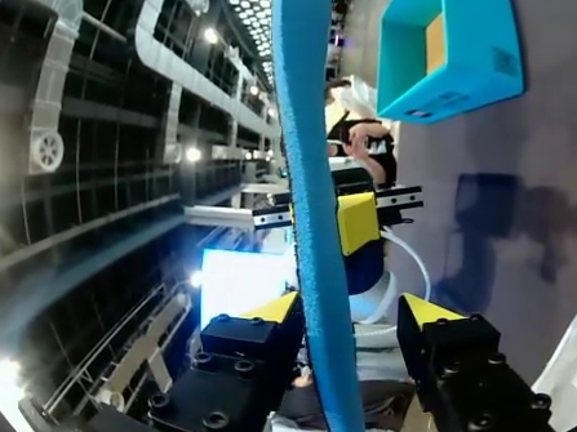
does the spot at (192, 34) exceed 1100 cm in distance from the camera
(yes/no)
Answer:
no
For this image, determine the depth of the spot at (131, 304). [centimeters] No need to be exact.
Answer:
536 cm
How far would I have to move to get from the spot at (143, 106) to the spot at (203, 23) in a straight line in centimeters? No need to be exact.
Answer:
297 cm
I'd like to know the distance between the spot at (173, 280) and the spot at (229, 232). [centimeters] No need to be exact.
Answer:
210 cm
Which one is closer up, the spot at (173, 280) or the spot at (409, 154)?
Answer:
the spot at (409, 154)
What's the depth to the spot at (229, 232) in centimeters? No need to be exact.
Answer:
762 cm
